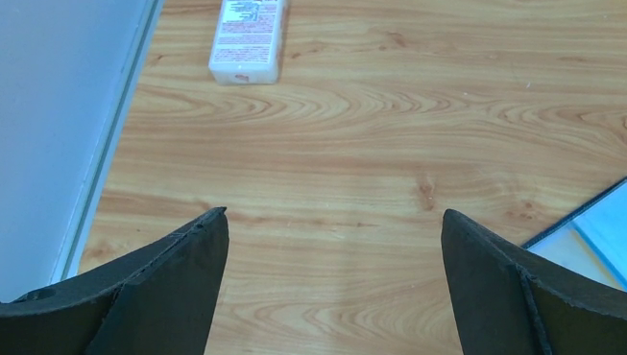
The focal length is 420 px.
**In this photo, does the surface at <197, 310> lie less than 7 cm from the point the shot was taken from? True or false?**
False

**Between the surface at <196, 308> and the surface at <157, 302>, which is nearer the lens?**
surface at <157, 302>

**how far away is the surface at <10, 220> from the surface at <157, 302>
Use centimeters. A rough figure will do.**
38

